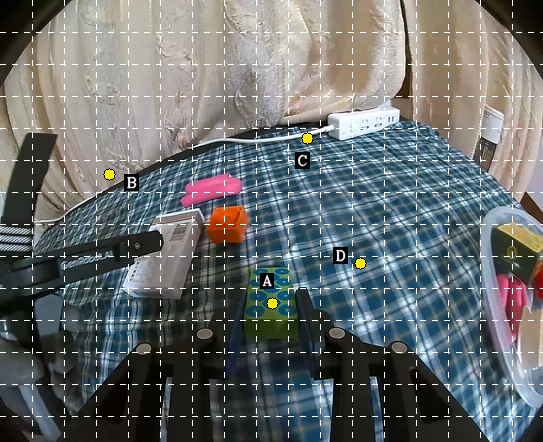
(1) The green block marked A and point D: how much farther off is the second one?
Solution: 44 millimeters.
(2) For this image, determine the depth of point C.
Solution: 341 millimeters.
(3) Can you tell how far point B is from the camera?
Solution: 378 millimeters.
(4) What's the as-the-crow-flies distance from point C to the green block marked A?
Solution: 318 millimeters.
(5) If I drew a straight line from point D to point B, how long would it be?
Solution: 549 millimeters.
